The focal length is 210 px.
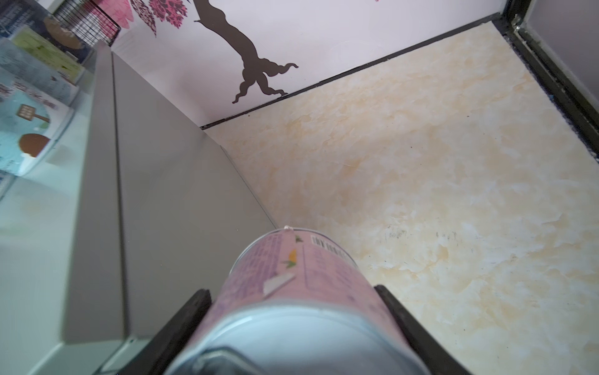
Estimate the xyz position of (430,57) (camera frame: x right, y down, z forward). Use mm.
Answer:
(318, -257, 478)

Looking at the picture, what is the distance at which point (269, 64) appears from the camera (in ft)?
2.029

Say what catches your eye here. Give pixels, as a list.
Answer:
- pink can [291,292]
- cans [29,130]

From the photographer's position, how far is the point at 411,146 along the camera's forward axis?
1.335 feet

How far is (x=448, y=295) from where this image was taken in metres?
0.291

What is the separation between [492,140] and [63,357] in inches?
20.10

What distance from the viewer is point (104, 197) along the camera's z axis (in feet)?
0.403

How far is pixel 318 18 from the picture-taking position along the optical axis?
1.702ft

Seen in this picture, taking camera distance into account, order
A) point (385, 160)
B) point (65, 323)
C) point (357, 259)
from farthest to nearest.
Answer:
point (385, 160) > point (357, 259) > point (65, 323)

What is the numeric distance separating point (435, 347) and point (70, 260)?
5.25 inches

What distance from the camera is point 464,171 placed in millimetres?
348

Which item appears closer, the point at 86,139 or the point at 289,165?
the point at 86,139

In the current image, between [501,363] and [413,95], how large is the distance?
1.396 feet

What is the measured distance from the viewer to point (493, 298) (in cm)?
27.1

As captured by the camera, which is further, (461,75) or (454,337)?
(461,75)

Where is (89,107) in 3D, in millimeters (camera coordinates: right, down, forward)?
(-181, -59, 188)

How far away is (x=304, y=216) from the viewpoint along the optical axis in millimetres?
442

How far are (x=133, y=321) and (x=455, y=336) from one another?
0.360 m
